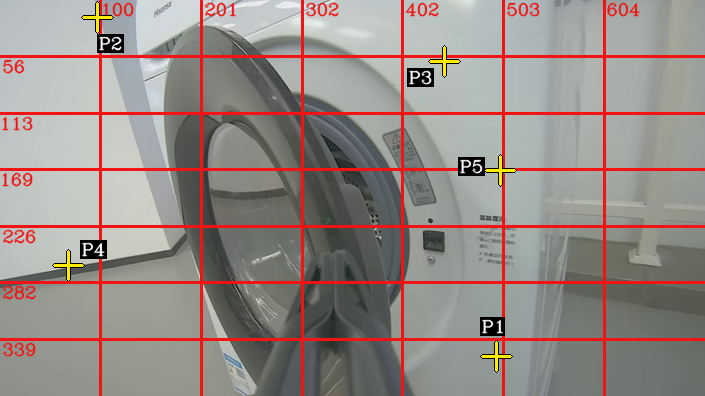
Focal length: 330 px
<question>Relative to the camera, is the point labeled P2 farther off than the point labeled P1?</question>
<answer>yes</answer>
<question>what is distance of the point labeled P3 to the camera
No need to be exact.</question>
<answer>It's roughly 27 centimeters from the lens.</answer>
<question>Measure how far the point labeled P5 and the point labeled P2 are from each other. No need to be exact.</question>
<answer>Estimated: 185 centimeters.</answer>
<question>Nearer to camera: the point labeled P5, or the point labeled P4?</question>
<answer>The point labeled P5, I think.</answer>
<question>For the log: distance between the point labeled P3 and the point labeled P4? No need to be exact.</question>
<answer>That's roughly 185 centimeters.</answer>
